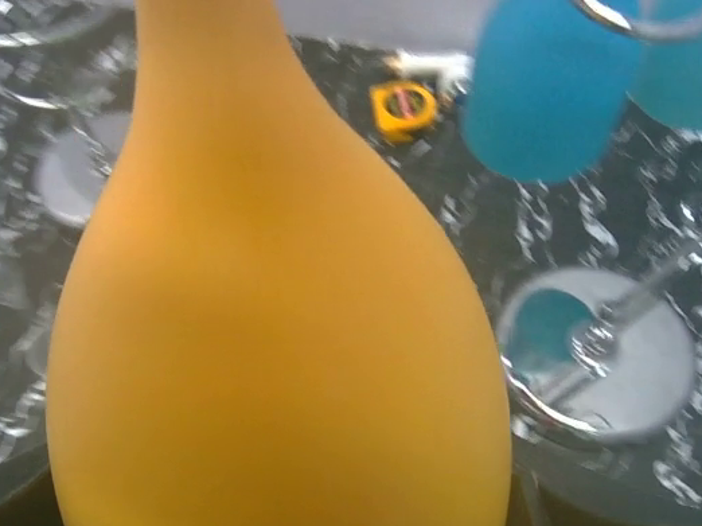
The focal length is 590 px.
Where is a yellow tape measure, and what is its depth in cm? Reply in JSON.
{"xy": [402, 100], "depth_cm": 56.0}
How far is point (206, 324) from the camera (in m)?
0.066
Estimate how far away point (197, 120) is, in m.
0.067
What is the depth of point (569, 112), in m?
0.280
